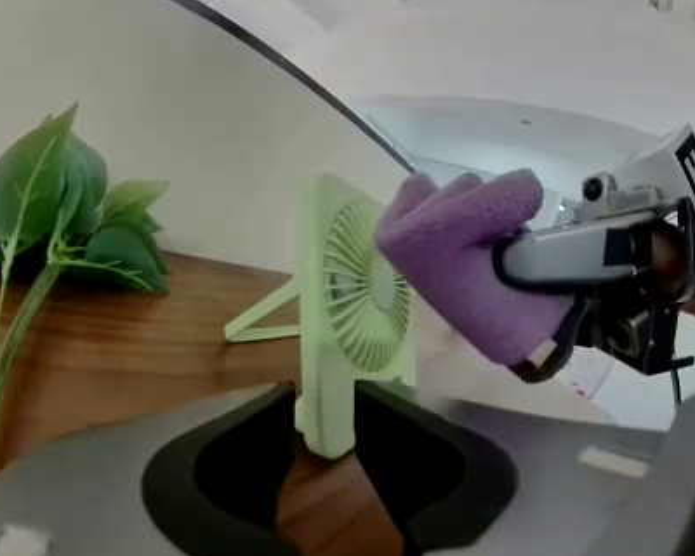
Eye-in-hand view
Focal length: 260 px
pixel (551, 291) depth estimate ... 120 mm
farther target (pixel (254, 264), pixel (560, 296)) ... pixel (254, 264)
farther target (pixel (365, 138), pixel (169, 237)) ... pixel (365, 138)
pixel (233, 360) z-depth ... 173 mm
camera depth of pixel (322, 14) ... 2878 mm
